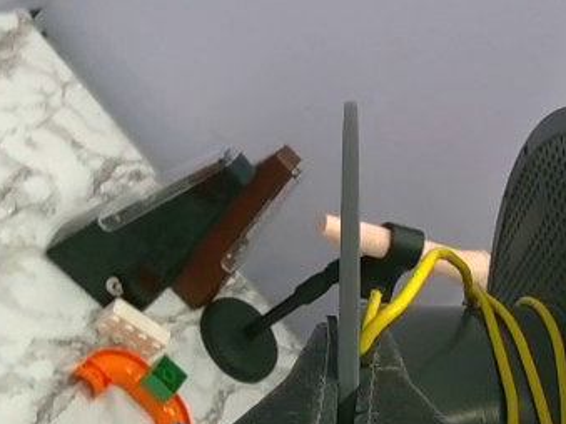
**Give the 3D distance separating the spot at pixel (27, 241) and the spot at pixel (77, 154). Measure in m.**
0.155 m

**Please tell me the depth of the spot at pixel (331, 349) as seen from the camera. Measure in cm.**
12.4 cm

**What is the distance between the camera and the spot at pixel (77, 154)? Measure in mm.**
786 mm

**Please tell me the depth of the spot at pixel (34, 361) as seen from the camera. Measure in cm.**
58.9 cm

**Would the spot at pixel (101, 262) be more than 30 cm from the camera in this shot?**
yes

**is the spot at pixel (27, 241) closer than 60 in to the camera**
yes

